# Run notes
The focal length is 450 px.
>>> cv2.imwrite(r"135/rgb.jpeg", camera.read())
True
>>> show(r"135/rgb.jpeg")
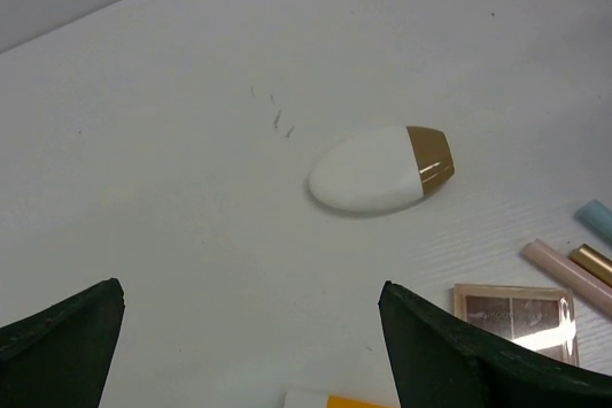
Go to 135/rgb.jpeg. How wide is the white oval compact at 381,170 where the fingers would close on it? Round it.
6 centimetres

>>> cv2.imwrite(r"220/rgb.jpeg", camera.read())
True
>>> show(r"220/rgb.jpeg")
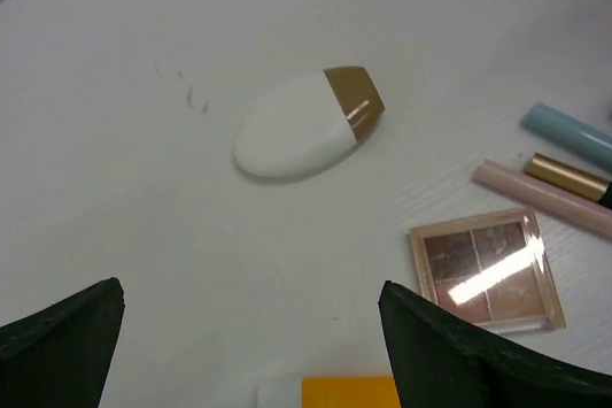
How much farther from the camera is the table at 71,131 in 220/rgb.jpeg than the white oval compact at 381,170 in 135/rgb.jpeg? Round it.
5 centimetres

